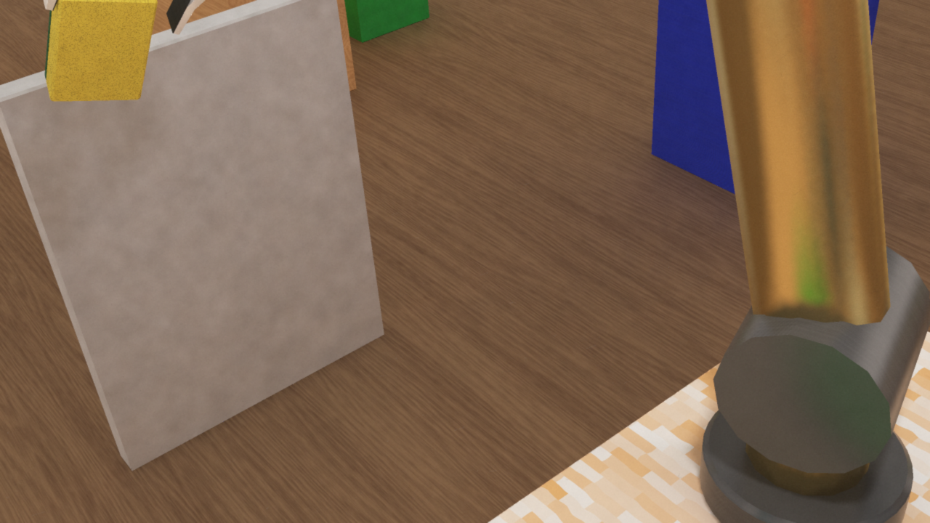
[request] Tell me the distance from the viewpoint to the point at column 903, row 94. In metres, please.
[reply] 3.0 m.
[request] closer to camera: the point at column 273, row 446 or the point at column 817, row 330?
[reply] The point at column 817, row 330.
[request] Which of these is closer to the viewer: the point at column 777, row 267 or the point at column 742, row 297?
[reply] The point at column 777, row 267.
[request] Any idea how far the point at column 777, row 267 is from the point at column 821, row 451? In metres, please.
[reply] 0.1 m.
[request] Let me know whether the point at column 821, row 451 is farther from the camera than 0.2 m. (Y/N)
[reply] Y.
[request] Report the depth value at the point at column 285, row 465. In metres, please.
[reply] 2.0 m.
